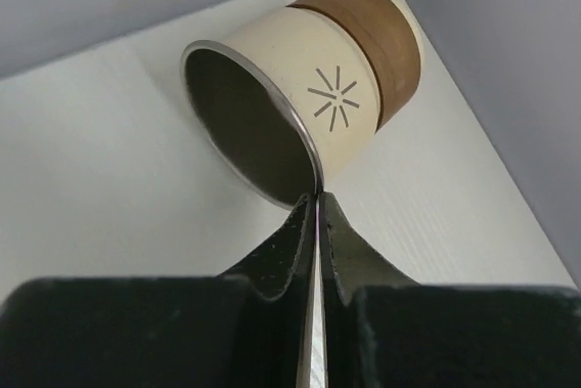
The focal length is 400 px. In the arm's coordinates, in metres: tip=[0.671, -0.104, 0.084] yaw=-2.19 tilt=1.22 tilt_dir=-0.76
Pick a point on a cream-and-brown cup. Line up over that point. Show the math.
Cream-and-brown cup: pixel (343, 91)
Going straight down, the gripper lands at: (280, 217)
Offset right in the image ≈ -0.001 m
Offset up in the image ≈ 0.034 m
Image right, in the arm's axes = (cos(yaw), sin(yaw)) = (cos(-2.19), sin(-2.19)) = (-0.580, -0.814)
Image up, in the arm's axes = (-sin(yaw), cos(yaw)) = (0.814, -0.580)
Move = offset right * image right + offset up * image up = -0.001 * (-0.580, -0.814) + 0.034 * (0.814, -0.580) = (0.028, -0.019) m
New position = tip + move = (0.671, -0.104) + (0.028, -0.019) = (0.699, -0.123) m
Length of the move = sqrt(0.028^2 + (-0.019)^2) = 0.034 m
Already lined up (within 0.02 m)? 0.034 >= 0.02, so no
